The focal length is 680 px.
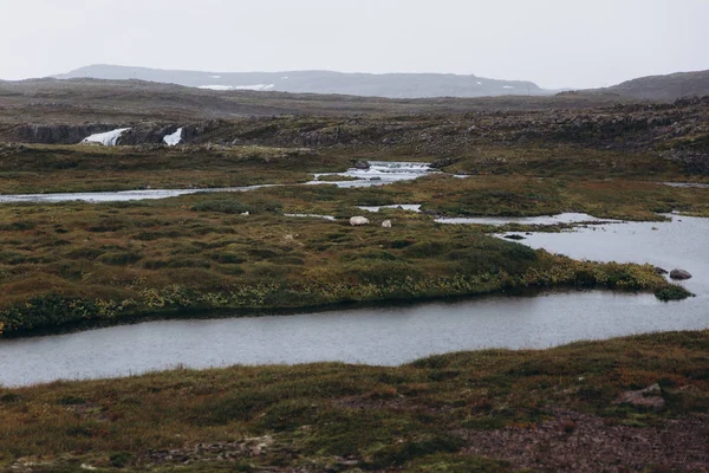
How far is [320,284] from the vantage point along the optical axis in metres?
49.7

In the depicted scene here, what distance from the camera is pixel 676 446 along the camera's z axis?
2203cm

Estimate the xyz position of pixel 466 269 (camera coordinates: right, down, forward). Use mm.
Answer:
(8790, 2558, 53594)

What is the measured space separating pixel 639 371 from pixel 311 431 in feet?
46.4

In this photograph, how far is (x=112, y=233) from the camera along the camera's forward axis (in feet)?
204

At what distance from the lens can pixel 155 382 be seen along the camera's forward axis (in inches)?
1219

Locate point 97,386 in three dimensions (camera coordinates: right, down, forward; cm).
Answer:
(-1158, 673, 3067)

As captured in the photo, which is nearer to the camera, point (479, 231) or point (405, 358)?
point (405, 358)

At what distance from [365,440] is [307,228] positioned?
1771 inches

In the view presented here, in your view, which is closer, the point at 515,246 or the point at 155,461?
the point at 155,461

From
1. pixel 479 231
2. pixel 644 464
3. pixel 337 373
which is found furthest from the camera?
pixel 479 231

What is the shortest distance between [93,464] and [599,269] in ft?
143

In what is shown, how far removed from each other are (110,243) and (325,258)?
59.6ft

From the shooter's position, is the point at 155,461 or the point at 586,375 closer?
the point at 155,461

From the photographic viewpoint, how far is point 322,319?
4444 centimetres

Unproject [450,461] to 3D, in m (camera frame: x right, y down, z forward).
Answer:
(2.99, 6.99, 21.14)

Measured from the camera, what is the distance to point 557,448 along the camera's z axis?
73.1 ft

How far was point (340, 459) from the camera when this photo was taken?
21906 millimetres

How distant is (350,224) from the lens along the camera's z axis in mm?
71000

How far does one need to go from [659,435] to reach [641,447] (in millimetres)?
1250

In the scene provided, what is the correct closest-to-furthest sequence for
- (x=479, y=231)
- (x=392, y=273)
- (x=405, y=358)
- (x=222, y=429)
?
(x=222, y=429), (x=405, y=358), (x=392, y=273), (x=479, y=231)

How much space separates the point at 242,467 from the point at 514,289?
115 ft

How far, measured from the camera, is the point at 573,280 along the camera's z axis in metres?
53.7
